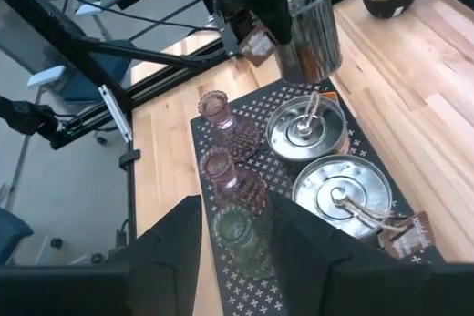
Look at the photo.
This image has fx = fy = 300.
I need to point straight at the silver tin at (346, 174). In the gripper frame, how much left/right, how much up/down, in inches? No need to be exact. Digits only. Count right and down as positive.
(4, 2)
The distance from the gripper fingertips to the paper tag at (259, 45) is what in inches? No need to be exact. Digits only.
10
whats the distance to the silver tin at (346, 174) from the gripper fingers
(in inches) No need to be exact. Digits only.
7
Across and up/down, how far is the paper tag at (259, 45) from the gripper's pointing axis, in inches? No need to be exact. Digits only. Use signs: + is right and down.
(2, -2)
